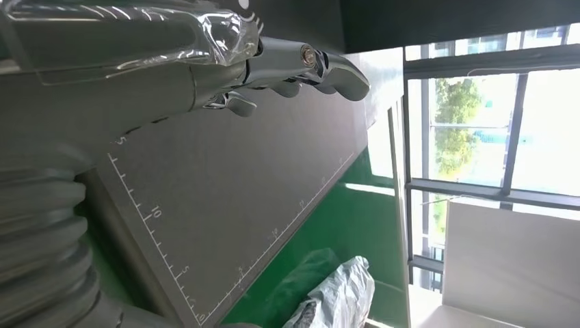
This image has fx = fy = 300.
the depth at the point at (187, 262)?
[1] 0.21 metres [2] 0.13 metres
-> 1
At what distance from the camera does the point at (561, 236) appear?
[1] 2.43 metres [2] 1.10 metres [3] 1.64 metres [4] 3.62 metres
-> 1
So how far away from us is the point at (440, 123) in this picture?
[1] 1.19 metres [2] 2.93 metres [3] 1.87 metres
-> 2
